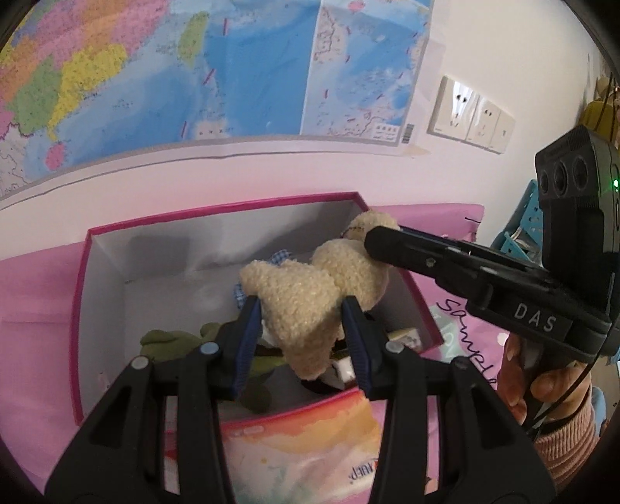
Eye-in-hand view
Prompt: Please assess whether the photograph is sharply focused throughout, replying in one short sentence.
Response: No, the photograph is somewhat soft and grainy rather than sharp throughout.

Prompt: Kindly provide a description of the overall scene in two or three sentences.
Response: A black gripper is positioned over a box with a pinkish-red rim, with a fluffy cream-coloured plush item between its jaws and a green soft item among the other contents of the box. The box rests on a pink covering, and a colourful map and white electrical sockets are on the wall behind it. At the right, a hand holds a black device marked "DAS".

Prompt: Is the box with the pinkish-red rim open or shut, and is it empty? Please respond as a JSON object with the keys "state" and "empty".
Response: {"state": "open", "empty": false}

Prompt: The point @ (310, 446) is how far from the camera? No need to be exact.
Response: About 12 centimetres

